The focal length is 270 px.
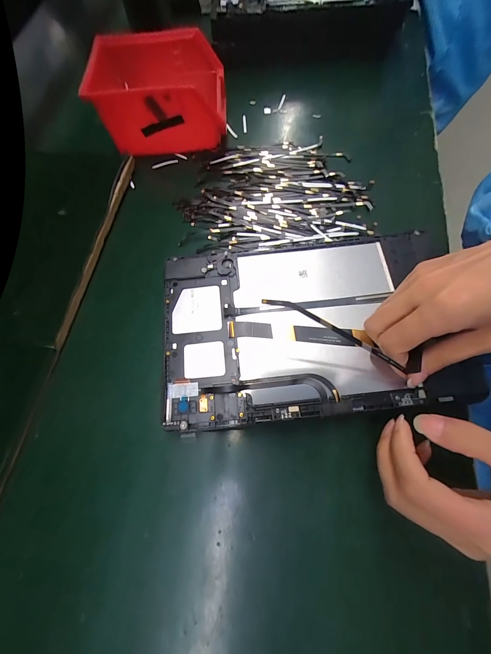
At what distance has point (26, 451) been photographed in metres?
0.299

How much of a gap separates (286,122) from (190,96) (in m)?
0.133

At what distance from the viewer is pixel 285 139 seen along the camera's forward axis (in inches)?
13.01

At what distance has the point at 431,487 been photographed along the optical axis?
0.493ft

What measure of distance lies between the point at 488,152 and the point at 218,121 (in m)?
1.628

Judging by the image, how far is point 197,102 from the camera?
0.274m

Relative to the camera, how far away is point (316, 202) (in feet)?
0.959

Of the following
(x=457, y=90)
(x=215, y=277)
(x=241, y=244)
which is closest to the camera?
(x=215, y=277)

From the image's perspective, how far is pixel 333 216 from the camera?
28.3 cm

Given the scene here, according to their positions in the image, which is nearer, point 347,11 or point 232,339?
point 232,339

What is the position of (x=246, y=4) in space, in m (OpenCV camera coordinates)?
(0.001, -0.431, 0.359)

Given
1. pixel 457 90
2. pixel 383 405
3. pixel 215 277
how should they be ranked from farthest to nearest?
pixel 457 90
pixel 215 277
pixel 383 405

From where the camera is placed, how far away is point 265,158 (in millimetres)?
320

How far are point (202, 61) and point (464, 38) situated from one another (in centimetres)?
56.7

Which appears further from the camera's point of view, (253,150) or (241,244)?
(253,150)

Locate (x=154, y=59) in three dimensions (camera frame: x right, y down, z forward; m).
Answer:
(-0.107, -0.314, 0.316)

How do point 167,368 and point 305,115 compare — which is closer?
point 167,368

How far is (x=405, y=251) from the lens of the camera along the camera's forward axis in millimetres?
238

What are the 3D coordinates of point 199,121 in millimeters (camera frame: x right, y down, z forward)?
(-50, -226, 296)

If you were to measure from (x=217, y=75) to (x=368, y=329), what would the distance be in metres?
0.363

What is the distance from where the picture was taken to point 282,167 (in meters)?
0.315

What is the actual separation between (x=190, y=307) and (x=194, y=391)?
72mm

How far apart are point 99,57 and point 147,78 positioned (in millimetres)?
53
